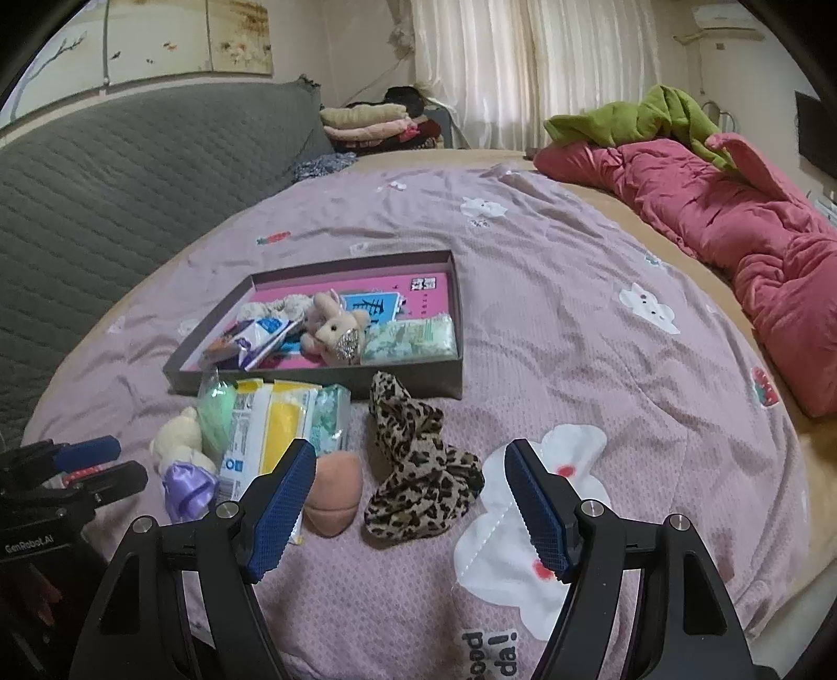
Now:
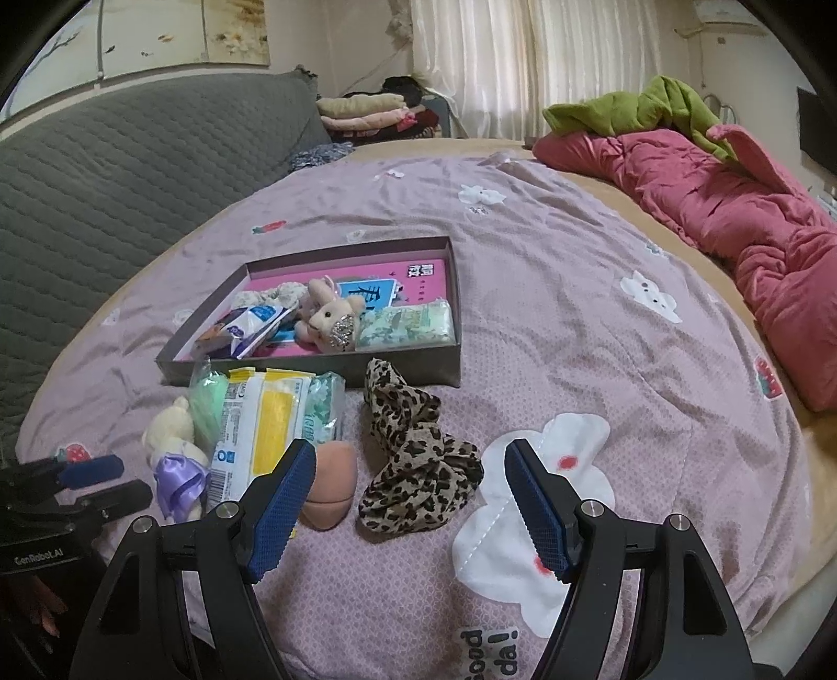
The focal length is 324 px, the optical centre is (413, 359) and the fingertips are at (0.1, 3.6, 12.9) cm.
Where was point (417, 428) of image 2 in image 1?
[421, 439]
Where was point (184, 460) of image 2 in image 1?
[193, 468]
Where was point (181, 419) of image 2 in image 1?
[189, 428]
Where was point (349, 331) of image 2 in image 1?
[355, 345]
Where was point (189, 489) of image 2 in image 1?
[197, 496]
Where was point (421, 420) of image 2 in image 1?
[425, 431]
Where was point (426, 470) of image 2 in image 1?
[429, 479]
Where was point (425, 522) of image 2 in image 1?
[427, 529]
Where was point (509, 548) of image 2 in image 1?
[509, 554]
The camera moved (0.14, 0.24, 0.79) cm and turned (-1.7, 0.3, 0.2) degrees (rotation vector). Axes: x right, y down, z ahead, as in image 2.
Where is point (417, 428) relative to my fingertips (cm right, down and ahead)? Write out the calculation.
Match in image 1: (421, 439)
Lens distortion: small
With the camera's turn undone = (421, 439) rotated by (1.7, -0.3, -0.2) degrees = (420, 429)
Parallax in x = 420 - 417 = 3 px, too small to triangulate
Depth: about 17.7 cm
Right of the camera = (x - centre x) * depth / focal length = (417 - 413) * 17.7 / 324 = 0.2 cm
Down from the camera = (y - centre y) * depth / focal length = (428 - 359) * 17.7 / 324 = 3.8 cm
Offset = (right, down, depth) - fingertips = (0.2, 3.8, 17.7) - (0.1, 3.6, 12.9) = (0.1, 0.2, 4.8) cm
Would closing now pinch that exact spot? no
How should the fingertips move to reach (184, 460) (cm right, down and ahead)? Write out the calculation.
Match in image 1: (193, 468)
Lens distortion: too large to triangulate
Depth: about 17.2 cm
Right of the camera: about -15.6 cm
Down from the camera: about 6.9 cm
Offset = (right, down, depth) - fingertips = (-15.6, 6.9, 17.2) - (0.1, 3.6, 12.9) = (-15.7, 3.3, 4.3) cm
Would closing now pinch that exact spot? no
